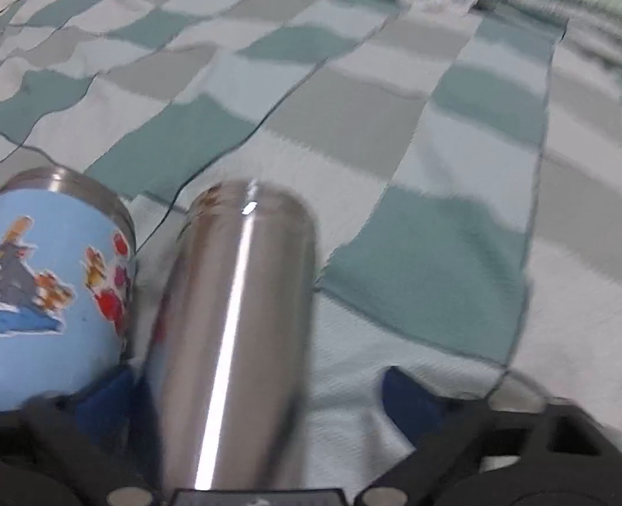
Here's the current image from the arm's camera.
pixel [370, 451] range from camera:
16.3 cm
range pixel [509, 1] to pixel [491, 219]:
47.7 cm
Euclidean distance pixel [601, 418] to pixel [370, 451]:
11.9 cm
depth at pixel [135, 462]:
10.7 cm
viewer distance to pixel [559, 340]:
19.4 cm
